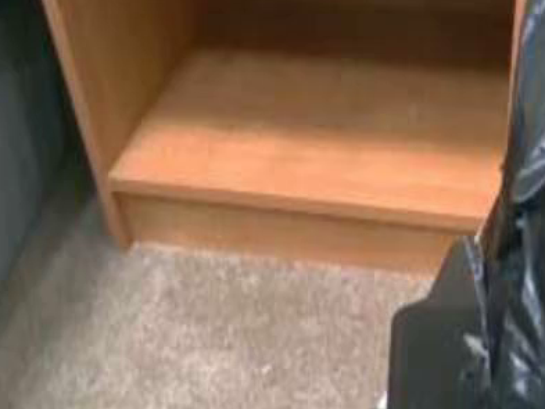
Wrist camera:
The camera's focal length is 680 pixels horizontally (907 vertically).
1. Depth check: which is nearer the camera, the point at (x=311, y=135) or the point at (x=104, y=398)?
The point at (x=104, y=398)
2. Depth estimate for the point at (x=133, y=326), please. Give it in inches.
24.6 inches
3. The point at (x=311, y=135) is how far from the point at (x=133, y=326)? Give it in inches.
8.3 inches
4. How far does the point at (x=445, y=47) lie from the point of view of this shot? Give it in inches.
29.3 inches
5. Using depth, how far is the point at (x=65, y=29) from the point at (x=104, y=398)? Give it in inches.
8.8 inches
6. What's the distance from my viewpoint to the point at (x=189, y=237)? Give it in inches.
26.7 inches
